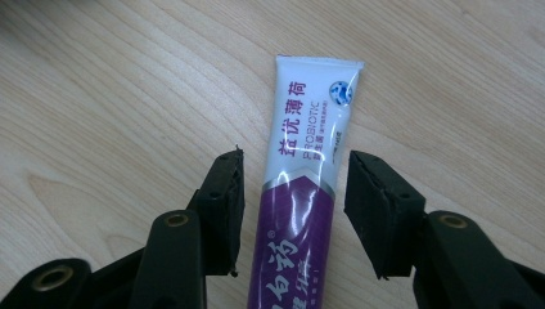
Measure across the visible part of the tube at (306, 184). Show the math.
Actual span ≈ 3.3 cm
Endpoints: (264, 180), (335, 188)
Span in the image = √((335 − 264)² + (188 − 180)²) = 71 px
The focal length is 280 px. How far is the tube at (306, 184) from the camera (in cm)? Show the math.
Distance = focal length × actual span ÷ span in the image = 280 × 3.3 ÷ 71 = 13.0 cm
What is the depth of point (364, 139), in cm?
15.0
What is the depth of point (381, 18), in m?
0.159
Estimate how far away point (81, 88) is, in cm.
16.2
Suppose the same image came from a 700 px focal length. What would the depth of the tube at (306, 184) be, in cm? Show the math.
Distance = focal length × actual span ÷ span in the image = 700 × 3.3 ÷ 71 = 32.5 cm
